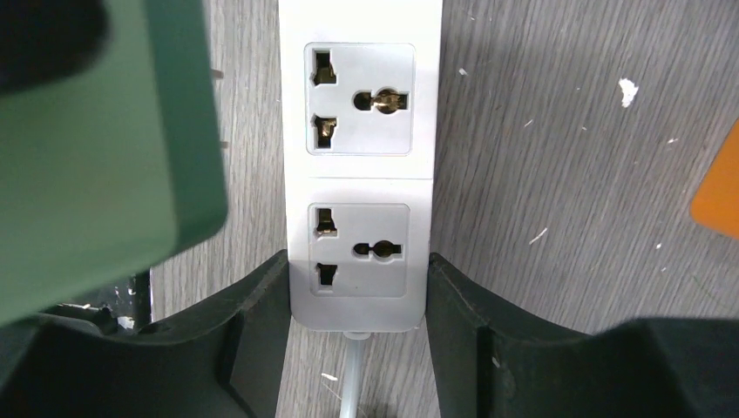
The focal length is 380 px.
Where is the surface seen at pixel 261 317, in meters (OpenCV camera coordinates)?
(-0.027, 0.027, 0.099)

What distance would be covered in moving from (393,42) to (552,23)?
0.068 metres

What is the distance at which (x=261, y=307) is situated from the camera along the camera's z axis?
0.320 ft

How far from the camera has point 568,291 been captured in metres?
0.169

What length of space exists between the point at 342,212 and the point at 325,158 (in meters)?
0.018

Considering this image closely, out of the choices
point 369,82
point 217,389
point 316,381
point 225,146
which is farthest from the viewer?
point 316,381

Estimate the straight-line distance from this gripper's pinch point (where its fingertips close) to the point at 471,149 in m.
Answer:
0.064

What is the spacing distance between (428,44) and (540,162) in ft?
0.237

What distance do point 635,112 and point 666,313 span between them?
9.3cm

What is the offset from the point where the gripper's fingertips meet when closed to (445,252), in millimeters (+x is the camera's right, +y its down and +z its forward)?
(39, 0, 19)

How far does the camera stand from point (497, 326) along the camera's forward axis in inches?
2.95

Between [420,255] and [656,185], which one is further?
[656,185]

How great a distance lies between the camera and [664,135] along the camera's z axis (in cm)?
14.6

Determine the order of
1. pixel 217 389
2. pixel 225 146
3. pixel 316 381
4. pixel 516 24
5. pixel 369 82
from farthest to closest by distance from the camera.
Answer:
pixel 316 381 > pixel 225 146 > pixel 516 24 > pixel 369 82 > pixel 217 389

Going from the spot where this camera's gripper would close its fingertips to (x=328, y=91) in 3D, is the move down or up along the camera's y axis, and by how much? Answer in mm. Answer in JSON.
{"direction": "up", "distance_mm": 56}

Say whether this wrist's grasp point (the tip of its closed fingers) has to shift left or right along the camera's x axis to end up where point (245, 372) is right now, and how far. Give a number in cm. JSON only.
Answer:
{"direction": "left", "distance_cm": 2.4}

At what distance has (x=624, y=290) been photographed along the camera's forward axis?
167mm

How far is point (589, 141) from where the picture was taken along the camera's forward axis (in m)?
0.149

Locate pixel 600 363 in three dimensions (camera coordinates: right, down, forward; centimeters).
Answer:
(2.7, 1.7, 4.2)

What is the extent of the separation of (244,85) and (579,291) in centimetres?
17.1

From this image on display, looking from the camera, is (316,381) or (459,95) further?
(316,381)

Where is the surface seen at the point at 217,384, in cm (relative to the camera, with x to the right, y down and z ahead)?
(-2.8, 3.2, 7.0)

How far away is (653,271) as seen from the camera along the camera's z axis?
0.163m

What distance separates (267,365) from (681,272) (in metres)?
0.176

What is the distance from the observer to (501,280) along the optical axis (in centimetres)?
17.1

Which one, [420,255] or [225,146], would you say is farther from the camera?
[225,146]

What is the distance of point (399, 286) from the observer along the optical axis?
131 mm
